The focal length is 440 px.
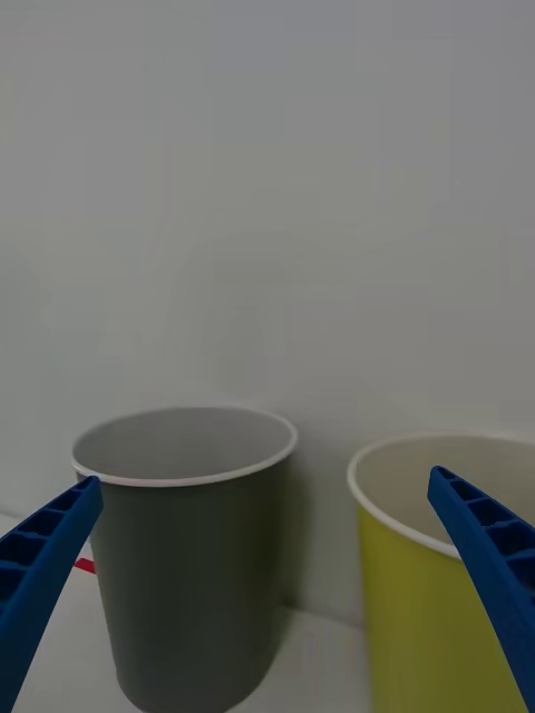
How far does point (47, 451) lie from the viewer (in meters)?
0.65

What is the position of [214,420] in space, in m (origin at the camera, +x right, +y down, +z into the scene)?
(-0.057, 0.070, 0.482)

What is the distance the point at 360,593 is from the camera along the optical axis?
467 mm

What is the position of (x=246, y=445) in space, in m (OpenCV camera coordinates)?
(-0.020, 0.092, 0.459)

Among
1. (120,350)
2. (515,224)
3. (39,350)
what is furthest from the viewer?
(39,350)

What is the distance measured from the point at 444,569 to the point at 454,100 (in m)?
0.35

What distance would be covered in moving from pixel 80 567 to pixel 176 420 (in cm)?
28.7

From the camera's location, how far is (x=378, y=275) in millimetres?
400

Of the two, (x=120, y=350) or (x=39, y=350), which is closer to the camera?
(x=120, y=350)

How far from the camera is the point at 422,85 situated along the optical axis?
0.36 metres

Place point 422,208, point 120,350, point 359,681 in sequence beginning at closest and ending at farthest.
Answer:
point 422,208
point 359,681
point 120,350

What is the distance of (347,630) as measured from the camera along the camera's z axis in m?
0.47

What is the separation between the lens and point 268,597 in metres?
0.37

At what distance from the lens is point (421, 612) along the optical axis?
0.25 m

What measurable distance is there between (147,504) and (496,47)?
17.16 inches

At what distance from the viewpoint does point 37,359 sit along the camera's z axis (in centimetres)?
62.7

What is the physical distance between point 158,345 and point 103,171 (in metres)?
0.22

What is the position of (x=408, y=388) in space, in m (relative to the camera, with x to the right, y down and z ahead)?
(0.132, 0.029, 0.405)

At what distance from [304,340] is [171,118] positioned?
27.9cm

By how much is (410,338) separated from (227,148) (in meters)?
0.26

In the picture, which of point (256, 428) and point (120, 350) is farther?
point (120, 350)

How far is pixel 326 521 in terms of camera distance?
0.47m

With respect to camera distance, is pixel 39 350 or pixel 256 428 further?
pixel 39 350
